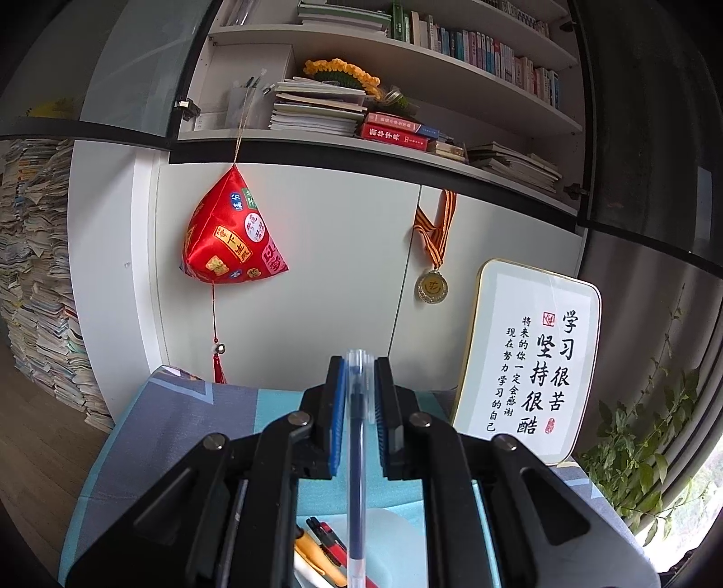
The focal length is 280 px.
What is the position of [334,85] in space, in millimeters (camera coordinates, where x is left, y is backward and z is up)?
(65, -488, 469)

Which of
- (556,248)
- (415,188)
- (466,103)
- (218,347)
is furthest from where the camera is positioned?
(466,103)

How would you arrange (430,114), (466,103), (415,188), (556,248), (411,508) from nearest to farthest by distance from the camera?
(411,508) < (415,188) < (556,248) < (466,103) < (430,114)

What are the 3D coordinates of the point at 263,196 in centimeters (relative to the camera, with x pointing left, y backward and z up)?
(17.9, -45.1, 17.6)

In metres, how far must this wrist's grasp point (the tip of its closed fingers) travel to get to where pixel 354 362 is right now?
0.010

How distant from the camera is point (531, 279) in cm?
28.1

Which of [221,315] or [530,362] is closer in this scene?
[530,362]

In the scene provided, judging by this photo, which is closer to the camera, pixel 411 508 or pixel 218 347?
pixel 411 508

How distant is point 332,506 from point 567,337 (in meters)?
0.320

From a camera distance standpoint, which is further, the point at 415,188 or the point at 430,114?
the point at 430,114

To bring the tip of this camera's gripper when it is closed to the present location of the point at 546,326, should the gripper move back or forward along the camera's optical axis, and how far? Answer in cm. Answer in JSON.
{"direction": "forward", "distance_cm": 14.2}

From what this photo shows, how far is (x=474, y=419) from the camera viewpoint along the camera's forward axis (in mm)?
266

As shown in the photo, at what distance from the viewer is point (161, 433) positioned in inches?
8.71

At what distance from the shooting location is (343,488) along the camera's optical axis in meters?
0.224

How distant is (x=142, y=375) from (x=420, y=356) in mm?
660

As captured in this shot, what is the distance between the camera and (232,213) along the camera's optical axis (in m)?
0.365

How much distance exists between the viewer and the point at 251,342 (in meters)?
0.543

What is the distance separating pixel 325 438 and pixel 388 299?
0.492m

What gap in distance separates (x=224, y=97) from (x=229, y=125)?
110mm

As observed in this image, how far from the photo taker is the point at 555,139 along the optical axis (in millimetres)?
631

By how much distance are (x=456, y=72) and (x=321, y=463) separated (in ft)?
2.405

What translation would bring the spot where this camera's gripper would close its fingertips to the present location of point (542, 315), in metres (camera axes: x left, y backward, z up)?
(-0.210, -0.144, 0.012)

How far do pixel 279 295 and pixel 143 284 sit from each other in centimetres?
30.2

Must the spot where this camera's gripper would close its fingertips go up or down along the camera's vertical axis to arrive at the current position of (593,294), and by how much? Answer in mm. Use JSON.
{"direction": "up", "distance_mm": 36}

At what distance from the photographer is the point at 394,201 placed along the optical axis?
0.495 metres

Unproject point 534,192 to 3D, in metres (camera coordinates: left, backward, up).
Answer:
(-0.419, -0.550, 0.250)

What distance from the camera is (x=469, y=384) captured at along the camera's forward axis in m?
0.271
